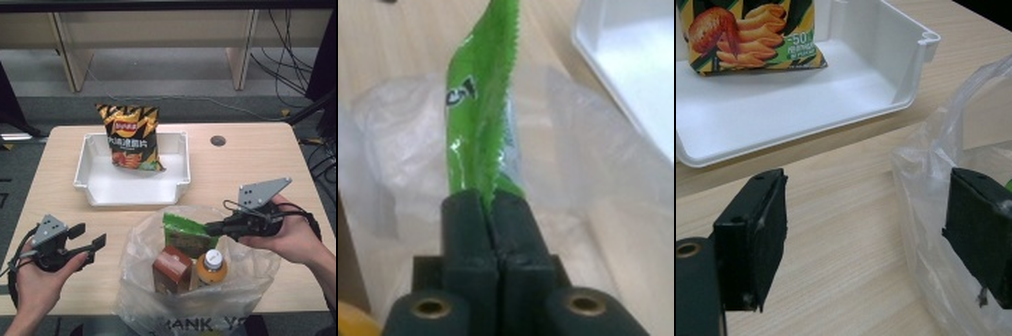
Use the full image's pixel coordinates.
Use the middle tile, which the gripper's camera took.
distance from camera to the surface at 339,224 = 19.0 cm
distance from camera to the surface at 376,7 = 47.3 cm
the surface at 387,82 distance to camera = 26.1 cm
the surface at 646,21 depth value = 47.0 cm
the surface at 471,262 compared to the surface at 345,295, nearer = the surface at 471,262
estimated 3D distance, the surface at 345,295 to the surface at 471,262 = 16.3 cm
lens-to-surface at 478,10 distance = 48.1 cm
